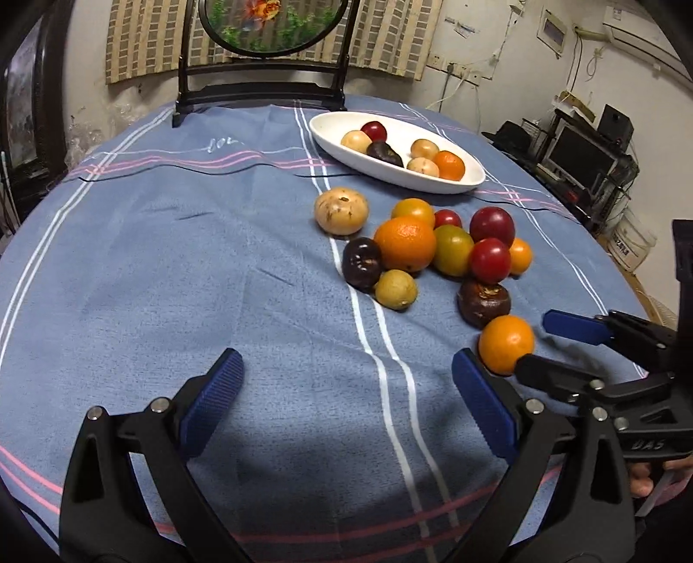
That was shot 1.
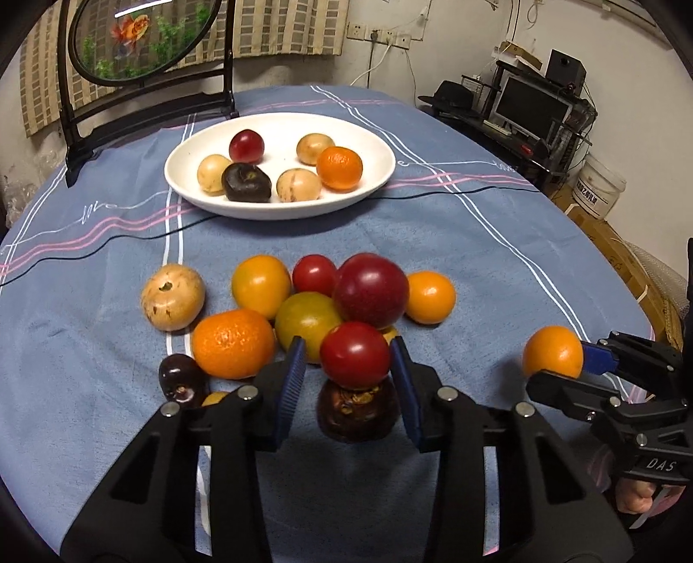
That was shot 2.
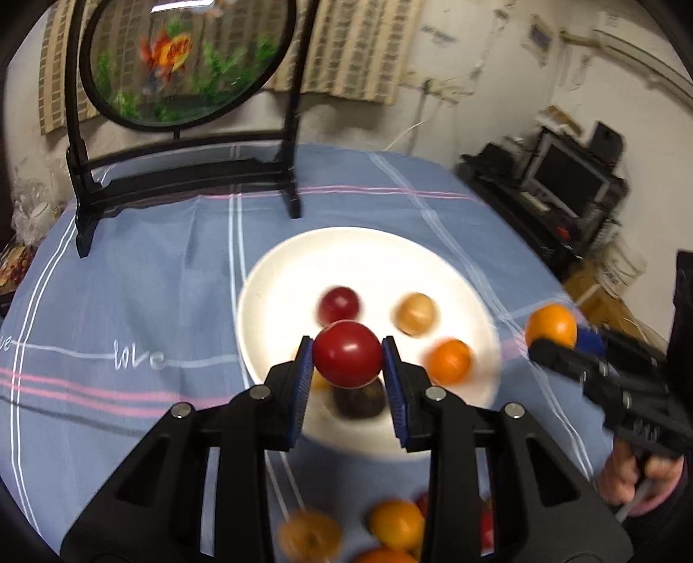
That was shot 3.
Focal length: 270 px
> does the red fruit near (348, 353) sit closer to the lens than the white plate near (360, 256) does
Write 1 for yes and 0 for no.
1
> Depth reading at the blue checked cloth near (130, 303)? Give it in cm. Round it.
21cm.
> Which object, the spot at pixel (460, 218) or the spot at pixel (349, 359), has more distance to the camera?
It would be the spot at pixel (460, 218).
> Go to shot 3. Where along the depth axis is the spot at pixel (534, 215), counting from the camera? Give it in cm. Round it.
I'd estimate 85cm.
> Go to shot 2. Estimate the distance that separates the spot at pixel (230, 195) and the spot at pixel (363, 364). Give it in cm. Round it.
About 18cm apart.
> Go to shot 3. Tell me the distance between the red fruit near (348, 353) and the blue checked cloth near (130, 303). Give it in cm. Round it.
About 25cm, straight-line.
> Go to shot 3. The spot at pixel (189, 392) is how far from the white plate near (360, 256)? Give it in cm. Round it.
The distance is about 23cm.
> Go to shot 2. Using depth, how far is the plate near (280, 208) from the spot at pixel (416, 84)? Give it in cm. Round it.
Roughly 140cm in a straight line.
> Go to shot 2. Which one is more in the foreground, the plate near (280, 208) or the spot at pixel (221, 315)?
The spot at pixel (221, 315) is nearer.
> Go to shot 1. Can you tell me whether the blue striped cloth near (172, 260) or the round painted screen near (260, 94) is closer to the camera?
The closer one is the blue striped cloth.
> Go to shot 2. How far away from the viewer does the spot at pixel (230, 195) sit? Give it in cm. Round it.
Looks like 20cm.
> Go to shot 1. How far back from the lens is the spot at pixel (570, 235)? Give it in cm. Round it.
The camera is 32cm from the spot at pixel (570, 235).
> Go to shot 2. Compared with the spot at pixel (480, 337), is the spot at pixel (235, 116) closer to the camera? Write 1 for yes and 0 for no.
0
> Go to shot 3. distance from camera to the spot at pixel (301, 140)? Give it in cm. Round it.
96cm, roughly.
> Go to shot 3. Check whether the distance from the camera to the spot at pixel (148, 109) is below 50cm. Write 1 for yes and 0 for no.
1
